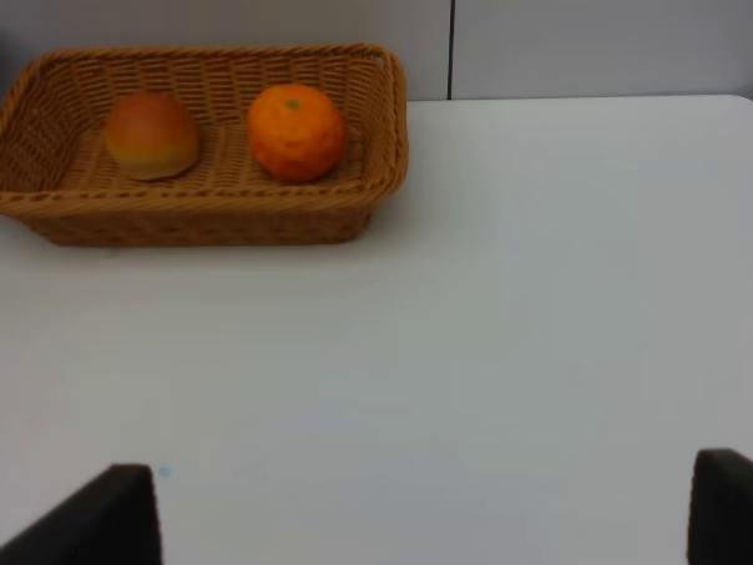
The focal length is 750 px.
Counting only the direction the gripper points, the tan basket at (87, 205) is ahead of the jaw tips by 36.8 cm.
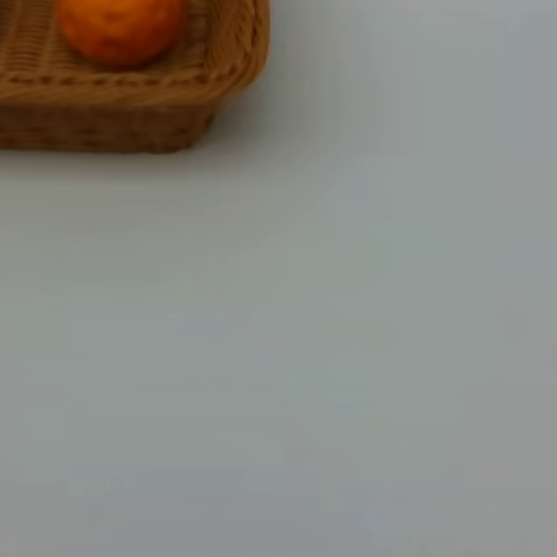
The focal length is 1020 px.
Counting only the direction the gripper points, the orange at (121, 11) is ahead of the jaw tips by 44.5 cm.
